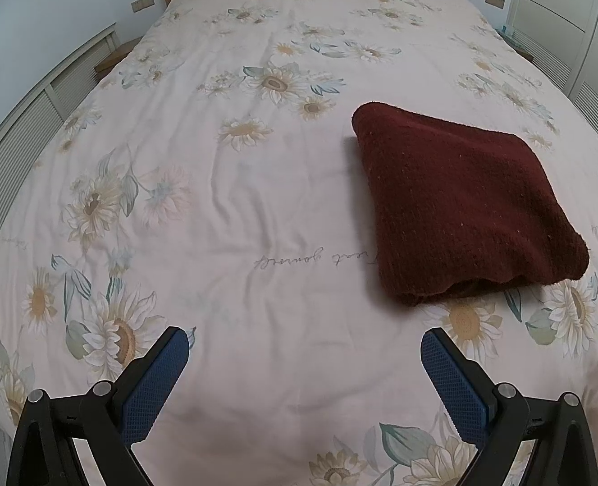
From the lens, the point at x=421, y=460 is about 17.4 cm away.
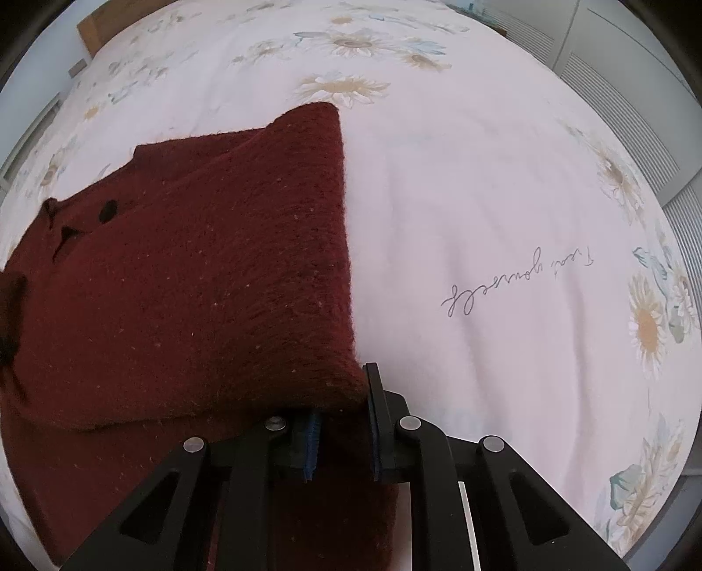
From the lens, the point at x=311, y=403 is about 8.9 cm away.
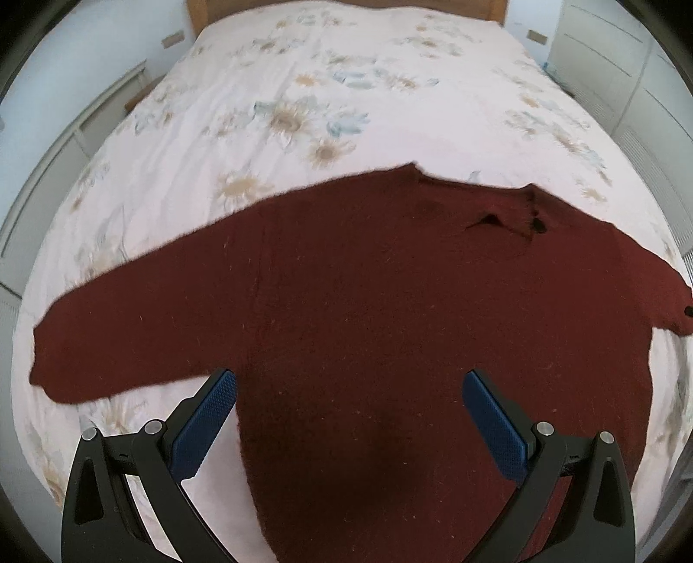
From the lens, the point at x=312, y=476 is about 16.4 cm away.
